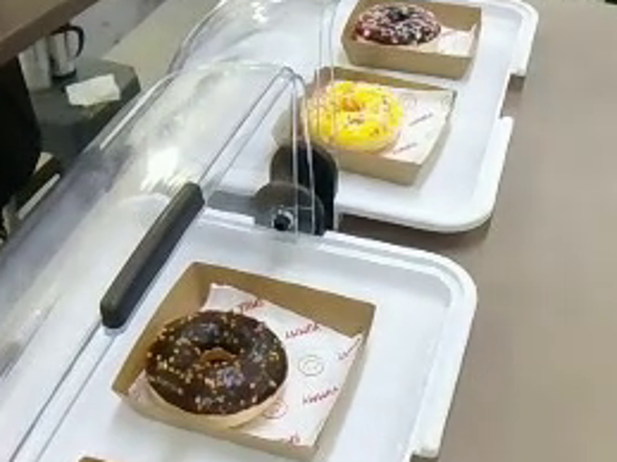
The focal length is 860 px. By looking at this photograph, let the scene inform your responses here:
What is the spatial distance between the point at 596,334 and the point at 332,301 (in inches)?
7.96

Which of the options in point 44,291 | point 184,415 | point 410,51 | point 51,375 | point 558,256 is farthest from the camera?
point 410,51

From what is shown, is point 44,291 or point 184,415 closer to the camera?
point 44,291

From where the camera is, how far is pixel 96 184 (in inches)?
19.22

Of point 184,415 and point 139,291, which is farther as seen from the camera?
point 184,415

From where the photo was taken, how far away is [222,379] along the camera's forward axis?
21.44 inches

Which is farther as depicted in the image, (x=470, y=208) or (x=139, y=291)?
(x=470, y=208)

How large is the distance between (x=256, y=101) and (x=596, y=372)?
1.012ft

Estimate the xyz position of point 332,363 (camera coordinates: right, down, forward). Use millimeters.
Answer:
(15, 90, 582)

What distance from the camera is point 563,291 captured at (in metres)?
0.65

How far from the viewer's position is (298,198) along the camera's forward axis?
2.087 ft

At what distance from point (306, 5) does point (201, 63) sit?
9.2 centimetres

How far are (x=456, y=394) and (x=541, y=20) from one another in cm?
59.7

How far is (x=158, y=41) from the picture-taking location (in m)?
2.65

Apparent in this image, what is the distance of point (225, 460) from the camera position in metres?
0.53

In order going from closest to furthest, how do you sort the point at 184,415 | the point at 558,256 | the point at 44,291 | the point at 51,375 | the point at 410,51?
the point at 51,375 → the point at 44,291 → the point at 184,415 → the point at 558,256 → the point at 410,51

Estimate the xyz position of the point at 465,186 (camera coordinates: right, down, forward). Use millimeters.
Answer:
(135, -38, 735)

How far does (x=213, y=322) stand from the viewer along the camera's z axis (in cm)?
58.7

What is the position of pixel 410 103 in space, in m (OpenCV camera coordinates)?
(0.096, -0.122, 0.816)

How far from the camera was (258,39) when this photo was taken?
0.60m

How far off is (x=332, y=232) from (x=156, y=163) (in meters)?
0.23

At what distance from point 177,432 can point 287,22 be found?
11.65 inches

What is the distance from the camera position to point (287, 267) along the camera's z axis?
25.51 inches
